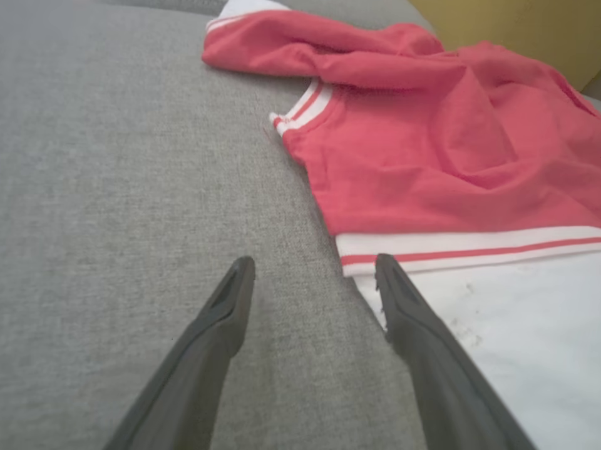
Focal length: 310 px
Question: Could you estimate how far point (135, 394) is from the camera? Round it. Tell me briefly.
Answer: That's 9cm.

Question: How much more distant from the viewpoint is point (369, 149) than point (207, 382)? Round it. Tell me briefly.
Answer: About 10cm.

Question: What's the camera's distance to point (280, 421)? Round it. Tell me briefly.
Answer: Maybe 9cm.

